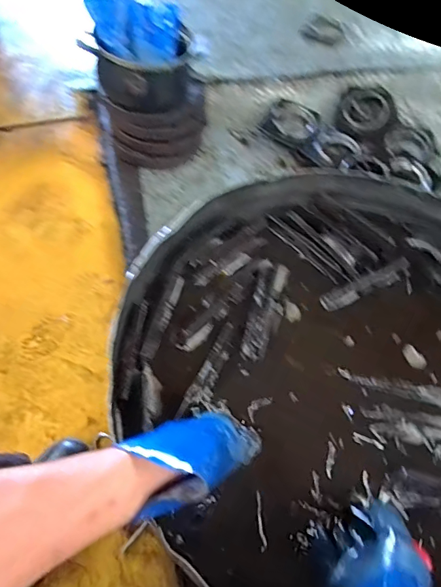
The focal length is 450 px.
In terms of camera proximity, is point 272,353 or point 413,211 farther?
point 413,211

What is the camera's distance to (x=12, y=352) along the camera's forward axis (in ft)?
3.10

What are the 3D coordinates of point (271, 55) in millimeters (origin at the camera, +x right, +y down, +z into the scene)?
(166, -768, 1455)

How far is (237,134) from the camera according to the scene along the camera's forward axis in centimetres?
126.2

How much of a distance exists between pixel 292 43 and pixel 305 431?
1422 millimetres

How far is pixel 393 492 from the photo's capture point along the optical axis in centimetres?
49.6

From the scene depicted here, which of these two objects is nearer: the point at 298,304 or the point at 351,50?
the point at 298,304

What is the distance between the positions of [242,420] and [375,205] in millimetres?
379

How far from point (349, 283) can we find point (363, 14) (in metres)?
1.49

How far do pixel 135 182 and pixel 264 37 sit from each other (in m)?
0.77

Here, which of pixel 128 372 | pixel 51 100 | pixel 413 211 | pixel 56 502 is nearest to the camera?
pixel 56 502

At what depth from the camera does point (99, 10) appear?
39.22 inches

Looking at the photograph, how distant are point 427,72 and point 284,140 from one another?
577mm

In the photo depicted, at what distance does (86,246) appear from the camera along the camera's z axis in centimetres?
109.4

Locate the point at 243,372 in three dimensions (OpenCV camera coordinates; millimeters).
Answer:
(29, 100, 568)

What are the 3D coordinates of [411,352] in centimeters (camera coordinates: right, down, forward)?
(24.7, 7.6, 58.2)

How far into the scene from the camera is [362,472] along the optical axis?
20.01 inches

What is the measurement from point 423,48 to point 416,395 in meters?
1.47

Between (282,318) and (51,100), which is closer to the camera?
(282,318)

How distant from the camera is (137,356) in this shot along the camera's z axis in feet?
1.77

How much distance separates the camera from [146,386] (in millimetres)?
545

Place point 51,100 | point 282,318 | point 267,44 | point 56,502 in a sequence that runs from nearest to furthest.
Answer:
1. point 56,502
2. point 282,318
3. point 51,100
4. point 267,44

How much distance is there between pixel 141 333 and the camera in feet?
1.83
